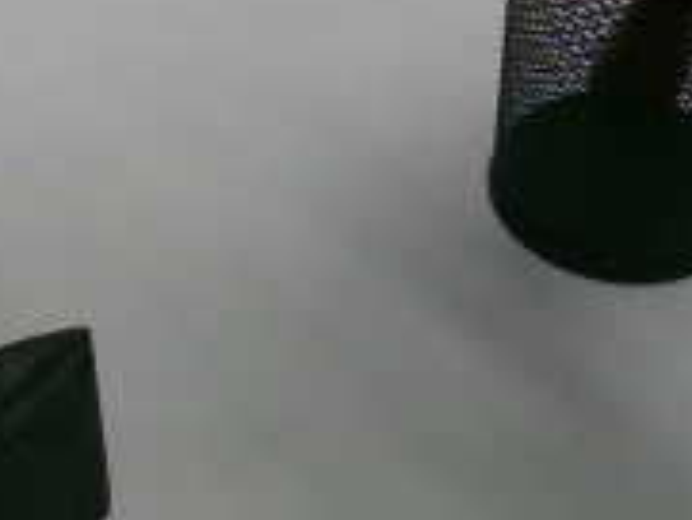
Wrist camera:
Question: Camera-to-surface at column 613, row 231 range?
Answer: 226 millimeters

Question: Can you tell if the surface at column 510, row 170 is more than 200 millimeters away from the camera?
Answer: yes

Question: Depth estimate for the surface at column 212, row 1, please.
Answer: 351 millimeters

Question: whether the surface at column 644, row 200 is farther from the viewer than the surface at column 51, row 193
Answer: no

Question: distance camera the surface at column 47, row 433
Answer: 77 millimeters

